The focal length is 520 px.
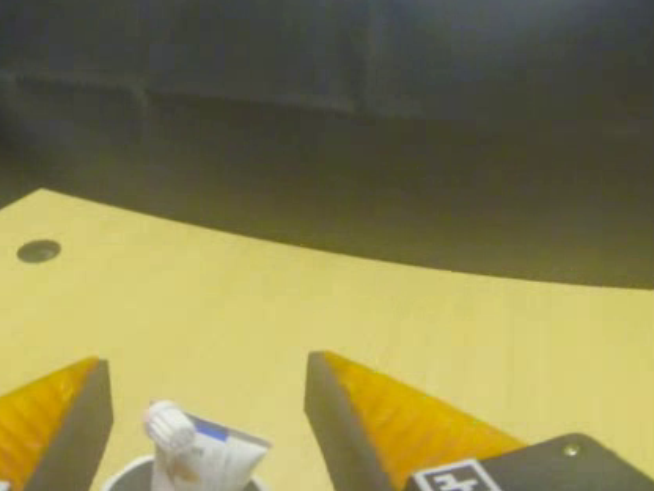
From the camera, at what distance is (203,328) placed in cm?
44.7

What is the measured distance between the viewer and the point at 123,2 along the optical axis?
0.495 metres

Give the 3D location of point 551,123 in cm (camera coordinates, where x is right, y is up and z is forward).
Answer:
(21.8, 11.6, 43.6)

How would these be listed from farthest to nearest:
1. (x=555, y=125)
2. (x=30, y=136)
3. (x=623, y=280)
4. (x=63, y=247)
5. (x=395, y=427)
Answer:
(x=30, y=136)
(x=63, y=247)
(x=623, y=280)
(x=555, y=125)
(x=395, y=427)

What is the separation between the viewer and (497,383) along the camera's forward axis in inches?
15.45

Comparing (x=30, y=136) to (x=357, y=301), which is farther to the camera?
(x=30, y=136)

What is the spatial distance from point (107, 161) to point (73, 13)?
9.31 inches

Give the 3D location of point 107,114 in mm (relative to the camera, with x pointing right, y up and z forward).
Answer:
(-283, 190, 589)

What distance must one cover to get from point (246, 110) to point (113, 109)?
0.638 feet

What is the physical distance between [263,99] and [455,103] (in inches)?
8.02

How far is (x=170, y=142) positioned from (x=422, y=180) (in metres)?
0.305

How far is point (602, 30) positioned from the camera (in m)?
0.371

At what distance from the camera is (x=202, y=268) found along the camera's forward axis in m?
0.542

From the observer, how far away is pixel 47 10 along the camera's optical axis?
0.530m

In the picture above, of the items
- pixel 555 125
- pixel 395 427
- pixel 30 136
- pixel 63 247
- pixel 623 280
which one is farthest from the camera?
pixel 30 136

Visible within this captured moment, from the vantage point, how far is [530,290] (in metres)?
0.508

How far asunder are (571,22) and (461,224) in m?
0.250

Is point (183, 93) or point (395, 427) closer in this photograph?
point (395, 427)

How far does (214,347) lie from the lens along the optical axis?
1.391 ft

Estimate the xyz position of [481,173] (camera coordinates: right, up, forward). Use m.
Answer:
(0.157, 0.073, 0.486)

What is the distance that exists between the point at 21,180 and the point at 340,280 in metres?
0.567

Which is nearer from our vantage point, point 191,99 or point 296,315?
point 296,315

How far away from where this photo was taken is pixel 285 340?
44.2 cm
